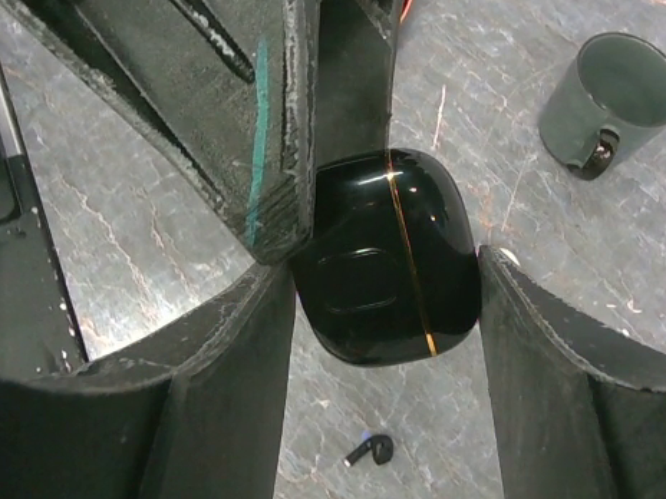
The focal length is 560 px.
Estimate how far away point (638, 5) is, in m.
0.60
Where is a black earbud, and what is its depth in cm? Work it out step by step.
Location: (378, 445)
Edge pixels: (352, 451), (394, 448)
Apparent span = √((394 − 352)² + (451 − 448)²) = 42 px
True span ≈ 2.7 cm
Distance = focal length × true span ÷ apparent span = 560 × 2.7 ÷ 42 = 36.0 cm
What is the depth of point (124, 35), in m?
0.11
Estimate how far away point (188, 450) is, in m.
0.06
